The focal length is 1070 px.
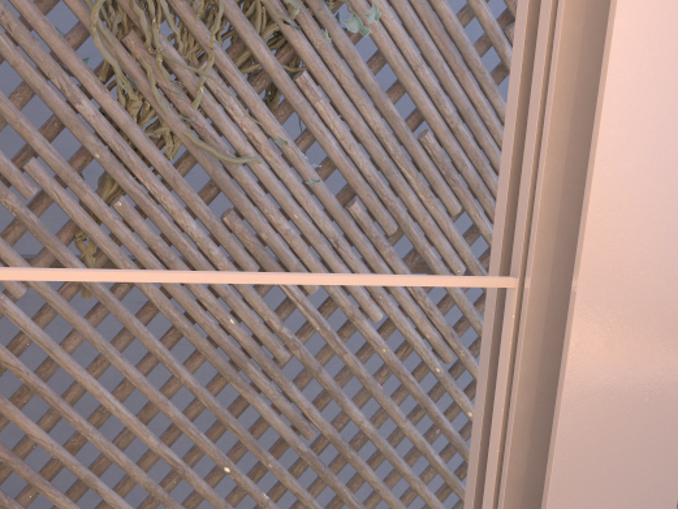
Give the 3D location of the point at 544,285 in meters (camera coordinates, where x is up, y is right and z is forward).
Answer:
(-0.03, 0.19, 1.03)

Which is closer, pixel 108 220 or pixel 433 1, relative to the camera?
pixel 108 220

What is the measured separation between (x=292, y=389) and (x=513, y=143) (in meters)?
1.60

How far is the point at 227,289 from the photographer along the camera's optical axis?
249cm

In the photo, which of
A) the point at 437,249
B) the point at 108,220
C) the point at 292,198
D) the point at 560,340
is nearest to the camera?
the point at 560,340

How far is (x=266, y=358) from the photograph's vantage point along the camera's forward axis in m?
2.55

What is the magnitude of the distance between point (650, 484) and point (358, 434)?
180cm

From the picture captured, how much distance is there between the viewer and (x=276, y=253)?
2541 millimetres

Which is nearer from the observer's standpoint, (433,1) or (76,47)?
(76,47)

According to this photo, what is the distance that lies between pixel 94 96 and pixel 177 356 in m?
1.71

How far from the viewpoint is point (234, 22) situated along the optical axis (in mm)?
2446

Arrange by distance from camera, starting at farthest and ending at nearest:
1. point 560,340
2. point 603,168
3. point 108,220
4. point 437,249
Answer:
point 437,249 → point 108,220 → point 560,340 → point 603,168

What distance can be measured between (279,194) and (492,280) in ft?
5.02

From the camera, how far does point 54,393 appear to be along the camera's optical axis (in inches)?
92.1

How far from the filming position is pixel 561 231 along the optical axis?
3.36ft

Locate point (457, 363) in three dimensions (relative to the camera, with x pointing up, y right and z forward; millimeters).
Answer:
(-281, 313, 2879)

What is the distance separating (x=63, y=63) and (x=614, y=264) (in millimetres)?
1599

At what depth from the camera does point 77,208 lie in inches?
91.7

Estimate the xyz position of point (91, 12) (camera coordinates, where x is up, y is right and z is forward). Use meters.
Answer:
(0.43, -0.47, 2.31)

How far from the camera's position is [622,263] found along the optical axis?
96 centimetres

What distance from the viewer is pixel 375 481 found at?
2724 mm

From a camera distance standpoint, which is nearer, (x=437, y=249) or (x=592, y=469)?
(x=592, y=469)

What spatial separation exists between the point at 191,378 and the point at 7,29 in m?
0.76
